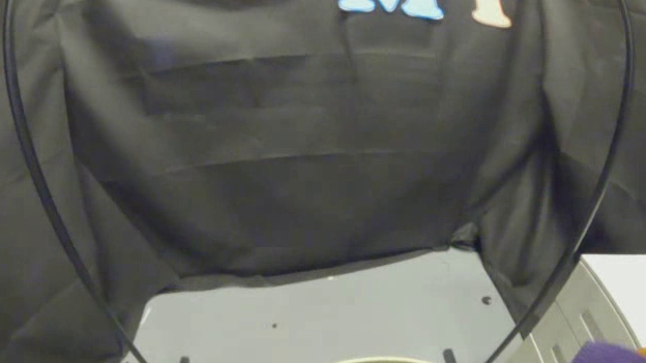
Is the separation between point [357, 336] and the camera under 40 centimeters? Yes or no? -> No.
How far is point [259, 315] from me, looking through this camera? Tell me briefly. -> 105.4 centimeters or so.
Relative to the camera, is point [527, 120] nearer than point [89, 243]? Yes or no? -> No.
Find the distance between point [483, 198] and the camera. Tell me briefly. -> It's about 122.4 centimeters away.
What's the camera's distance to point [189, 352]? Tell me briefly. -> That's 91.1 centimeters.
how far away is point [531, 97] from the camera in this shot
Tell me briefly. -> About 98.5 centimeters.
